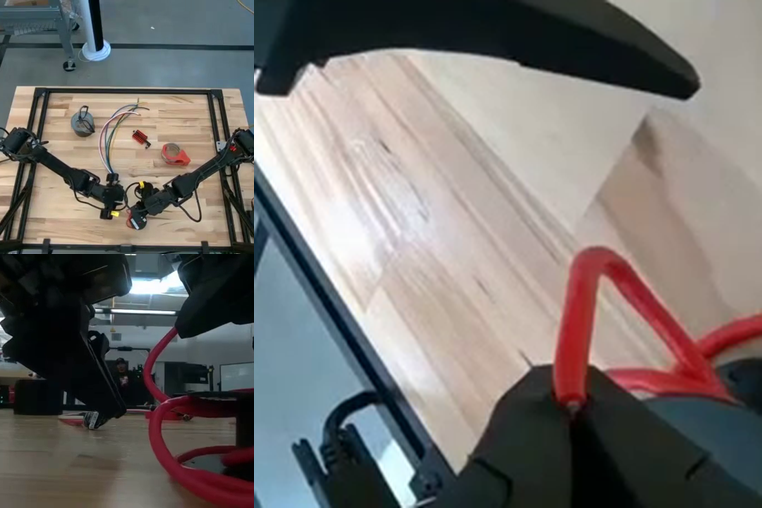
viewer distance to the spot at pixel x=689, y=209: 17.1 cm.
viewer distance to the spot at pixel x=704, y=182: 16.8 cm.
viewer distance to the spot at pixel x=359, y=88: 26.6 cm.
viewer distance to the spot at pixel x=283, y=209: 31.7 cm.
viewer distance to the spot at pixel x=306, y=170: 29.9 cm.
viewer distance to the spot at pixel x=549, y=504: 6.4 cm.
estimated depth of the spot at pixel x=259, y=482: 208.0 cm.
the spot at pixel x=704, y=182 / the spot at pixel x=306, y=170 distance: 18.5 cm.
